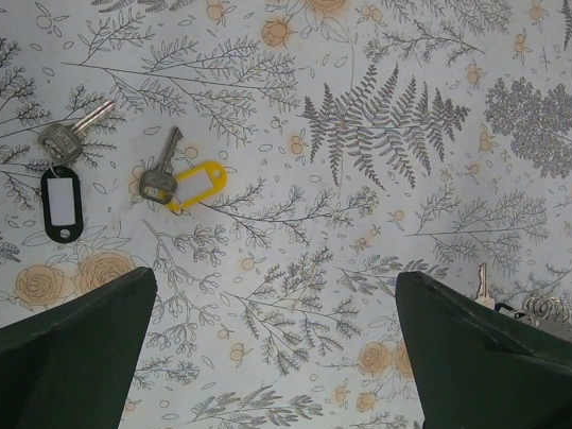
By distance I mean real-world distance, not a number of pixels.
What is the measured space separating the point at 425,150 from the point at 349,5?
129mm

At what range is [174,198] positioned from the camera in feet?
0.924

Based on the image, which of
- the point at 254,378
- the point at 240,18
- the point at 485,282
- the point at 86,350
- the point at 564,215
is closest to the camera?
the point at 86,350

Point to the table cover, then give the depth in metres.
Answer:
(387, 285), 0.346 metres

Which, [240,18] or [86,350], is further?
[240,18]

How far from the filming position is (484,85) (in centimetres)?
36.6

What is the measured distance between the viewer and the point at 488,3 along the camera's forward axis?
0.362 metres

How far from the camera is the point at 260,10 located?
0.966 ft

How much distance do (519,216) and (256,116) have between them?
10.65 inches

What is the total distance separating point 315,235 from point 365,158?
0.241 feet

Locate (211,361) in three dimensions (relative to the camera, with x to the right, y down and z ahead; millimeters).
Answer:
(-54, 108, 299)

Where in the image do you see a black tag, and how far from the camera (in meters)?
(61, 205), 0.257 meters

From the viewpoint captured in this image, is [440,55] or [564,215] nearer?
[440,55]

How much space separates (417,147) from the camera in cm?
34.7

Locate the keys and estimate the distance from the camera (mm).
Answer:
(158,182), 277 mm

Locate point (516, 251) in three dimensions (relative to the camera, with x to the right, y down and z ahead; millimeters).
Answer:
(221, 35, 393)

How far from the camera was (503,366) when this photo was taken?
0.260 feet

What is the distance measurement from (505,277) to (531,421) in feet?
1.188

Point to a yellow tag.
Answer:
[198,184]

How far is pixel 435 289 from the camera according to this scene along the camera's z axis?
12.0cm

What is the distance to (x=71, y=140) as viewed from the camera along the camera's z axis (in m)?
0.257
